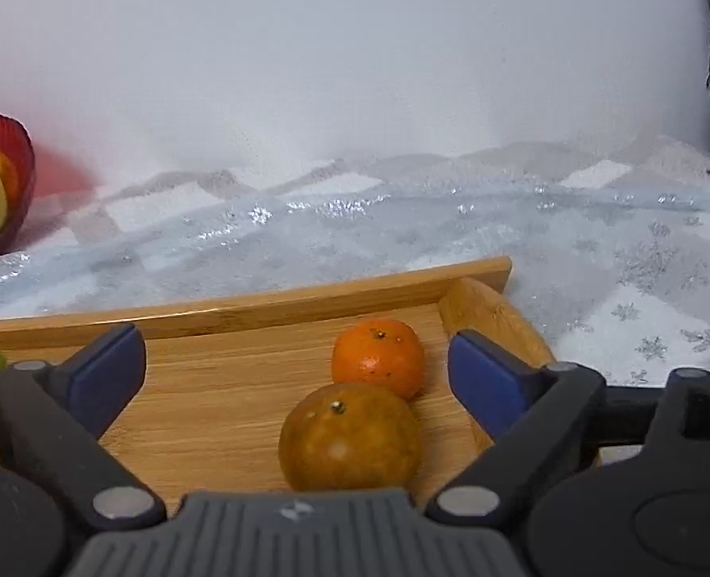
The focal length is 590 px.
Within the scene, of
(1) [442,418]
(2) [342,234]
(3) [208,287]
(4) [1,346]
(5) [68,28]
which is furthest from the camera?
(5) [68,28]

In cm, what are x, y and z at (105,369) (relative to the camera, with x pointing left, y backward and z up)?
(5.0, -11.4, -1.8)

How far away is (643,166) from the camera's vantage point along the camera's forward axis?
47.2 cm

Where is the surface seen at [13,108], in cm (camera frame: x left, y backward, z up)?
(38.8, -57.0, 19.5)

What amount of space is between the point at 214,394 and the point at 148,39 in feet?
1.35

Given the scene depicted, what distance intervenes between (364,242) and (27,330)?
0.761ft

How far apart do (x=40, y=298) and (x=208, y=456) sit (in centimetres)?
22.3

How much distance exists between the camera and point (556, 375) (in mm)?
101

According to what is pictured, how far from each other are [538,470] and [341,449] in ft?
0.45

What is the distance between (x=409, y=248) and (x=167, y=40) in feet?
1.11

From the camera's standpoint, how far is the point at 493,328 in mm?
272

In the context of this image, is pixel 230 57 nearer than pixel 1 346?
No

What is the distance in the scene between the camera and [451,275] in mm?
316

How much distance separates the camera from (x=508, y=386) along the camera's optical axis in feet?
0.37

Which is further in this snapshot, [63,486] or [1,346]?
[1,346]

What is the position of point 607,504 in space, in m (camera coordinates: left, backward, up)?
(-0.029, -0.060, -0.025)

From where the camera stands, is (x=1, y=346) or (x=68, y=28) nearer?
(x=1, y=346)

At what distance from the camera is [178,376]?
0.988 ft

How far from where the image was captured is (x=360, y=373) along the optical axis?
0.829 ft

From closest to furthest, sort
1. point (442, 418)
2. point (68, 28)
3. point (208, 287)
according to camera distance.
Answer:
point (442, 418) < point (208, 287) < point (68, 28)

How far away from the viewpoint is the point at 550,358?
0.768 feet

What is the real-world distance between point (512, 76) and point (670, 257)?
0.941ft

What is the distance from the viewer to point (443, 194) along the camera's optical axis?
1.487ft
